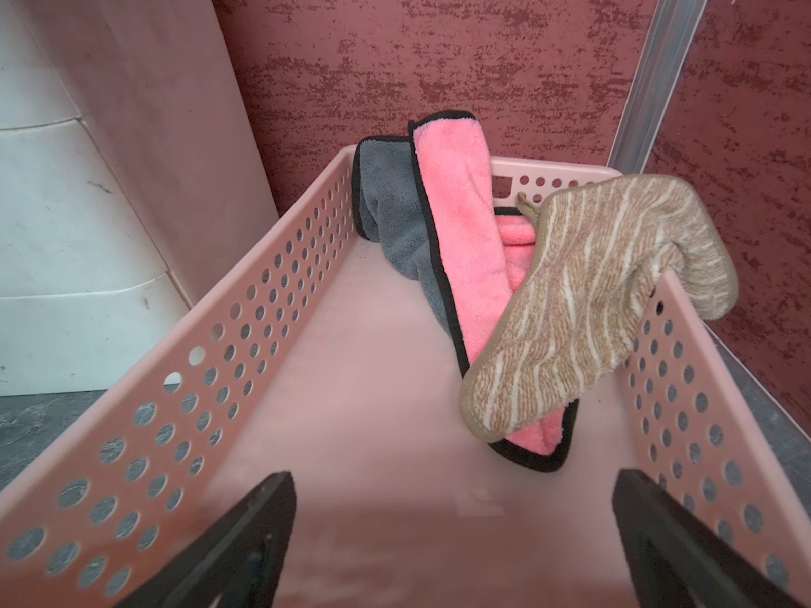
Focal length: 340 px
<question>How far do you have to raise or lower the gripper, in its own frame, to point straight at the pink dishcloth at (x=450, y=142)?
Options: 2.7 inches down | 2.7 inches up</question>
<answer>2.7 inches up</answer>
<question>How much further along its pointing direction must the tool tip go to reach the level of the pink dishcloth at (x=450, y=142)?
Options: 21.0 inches | 10.3 inches | 5.1 inches | 2.5 inches</question>
<answer>10.3 inches</answer>
